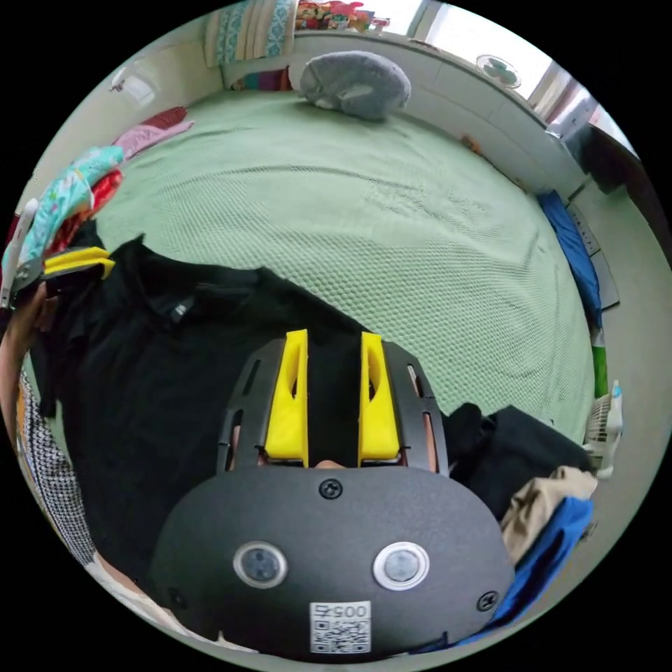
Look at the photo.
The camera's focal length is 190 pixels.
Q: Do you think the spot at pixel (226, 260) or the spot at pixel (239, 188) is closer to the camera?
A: The spot at pixel (226, 260)
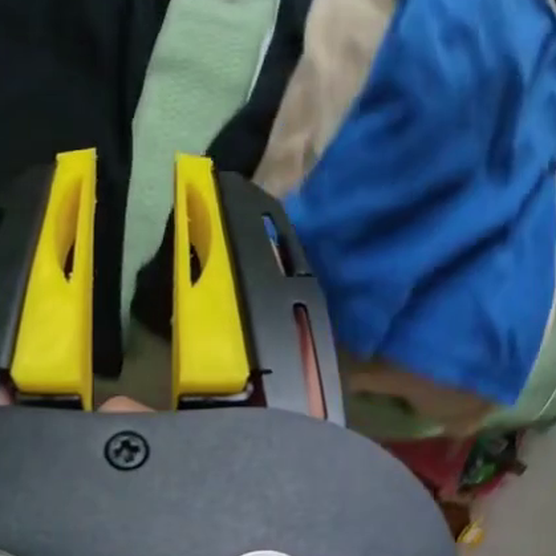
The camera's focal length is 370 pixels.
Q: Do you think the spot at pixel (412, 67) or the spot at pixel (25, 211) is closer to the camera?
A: The spot at pixel (25, 211)
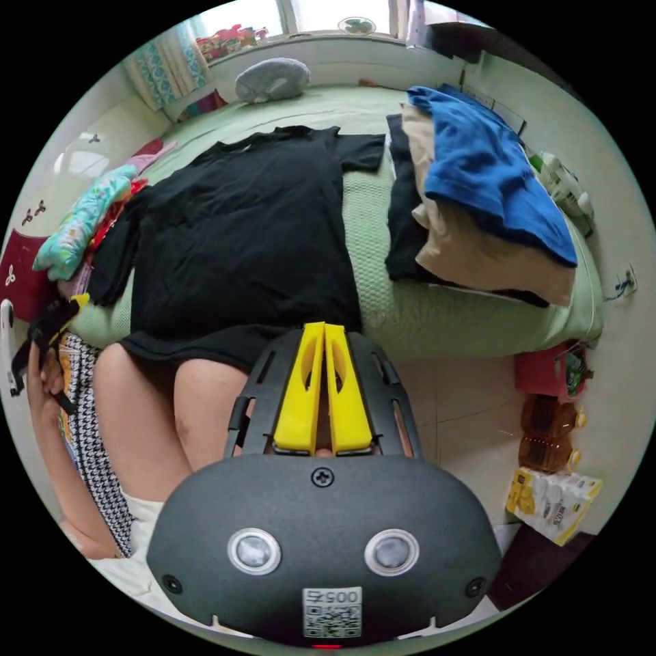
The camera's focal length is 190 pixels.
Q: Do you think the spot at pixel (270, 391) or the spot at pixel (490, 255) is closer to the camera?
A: The spot at pixel (270, 391)
